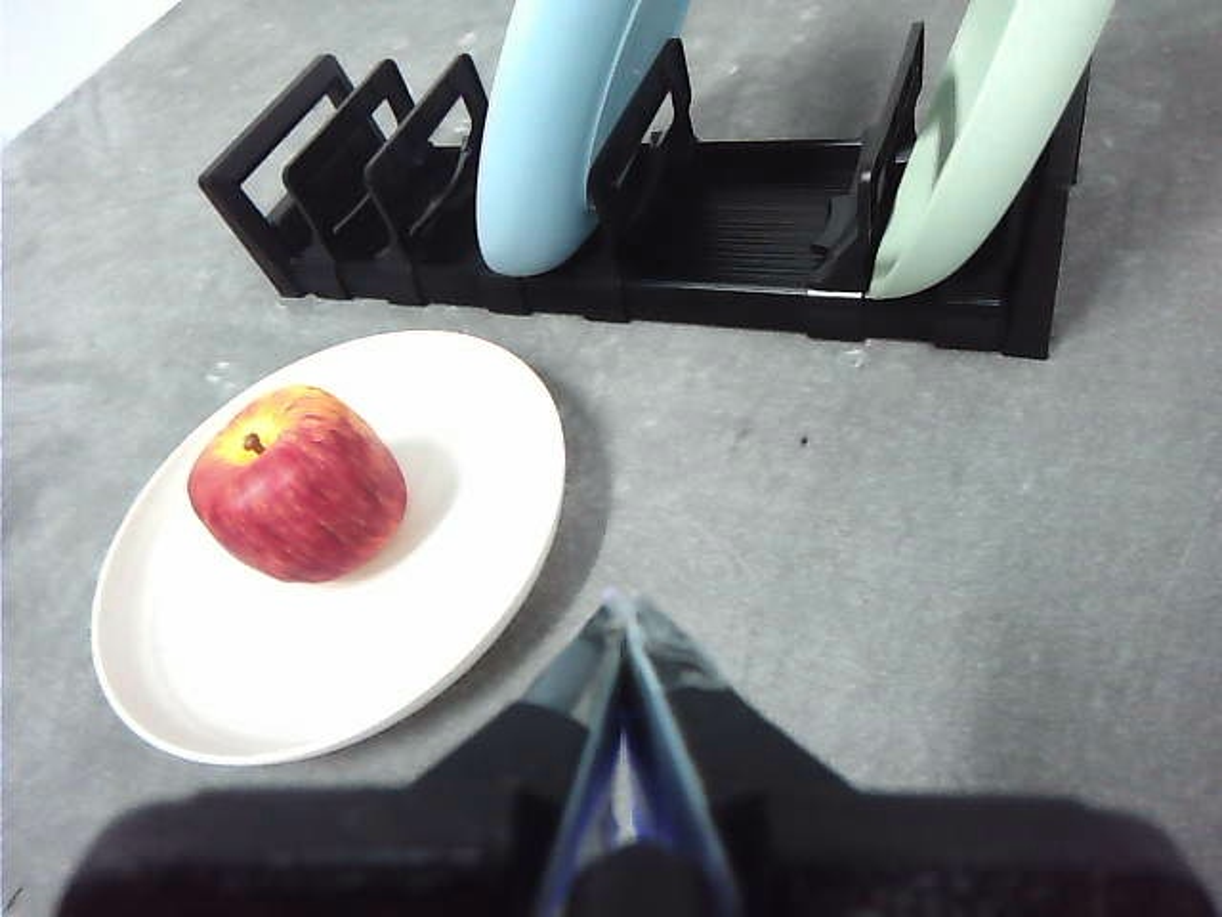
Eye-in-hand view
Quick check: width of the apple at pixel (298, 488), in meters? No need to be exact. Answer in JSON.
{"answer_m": 0.07}

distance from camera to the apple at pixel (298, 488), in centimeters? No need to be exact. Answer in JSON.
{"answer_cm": 31}

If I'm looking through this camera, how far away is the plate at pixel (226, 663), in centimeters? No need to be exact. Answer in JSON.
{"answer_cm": 34}

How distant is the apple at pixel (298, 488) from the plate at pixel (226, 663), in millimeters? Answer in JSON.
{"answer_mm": 85}

